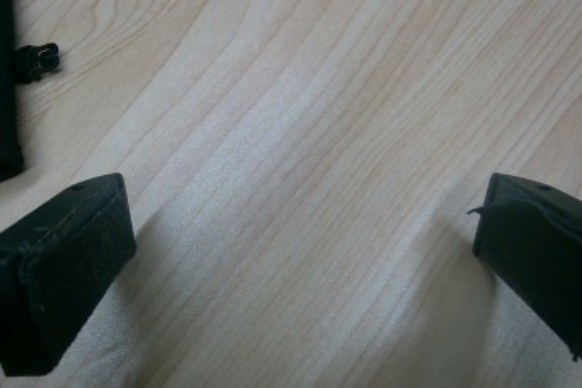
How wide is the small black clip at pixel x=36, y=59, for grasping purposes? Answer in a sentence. The real-world width of the small black clip at pixel x=36, y=59 is close to 1.4 cm.
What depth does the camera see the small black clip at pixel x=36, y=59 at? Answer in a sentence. The distance between the lens and the small black clip at pixel x=36, y=59 is 11.5 cm.
